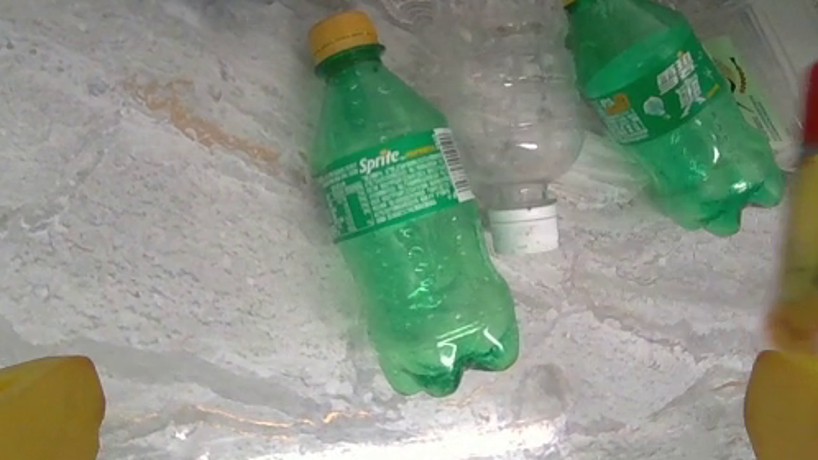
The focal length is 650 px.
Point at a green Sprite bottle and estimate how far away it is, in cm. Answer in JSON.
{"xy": [404, 230], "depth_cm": 24.7}
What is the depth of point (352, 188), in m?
0.251
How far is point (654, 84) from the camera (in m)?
0.305
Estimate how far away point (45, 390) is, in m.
0.081
